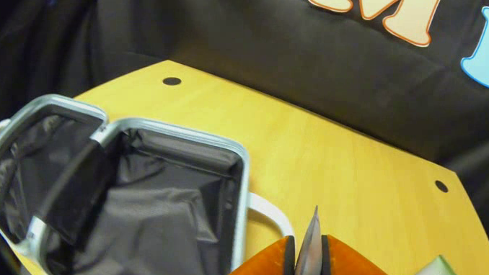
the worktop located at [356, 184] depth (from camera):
0.420 metres
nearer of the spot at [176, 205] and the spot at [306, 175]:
the spot at [176, 205]
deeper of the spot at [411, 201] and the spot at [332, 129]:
the spot at [332, 129]
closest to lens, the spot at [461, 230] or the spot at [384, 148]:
the spot at [461, 230]
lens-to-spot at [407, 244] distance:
0.292 metres
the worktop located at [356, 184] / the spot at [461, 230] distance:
0.325 metres
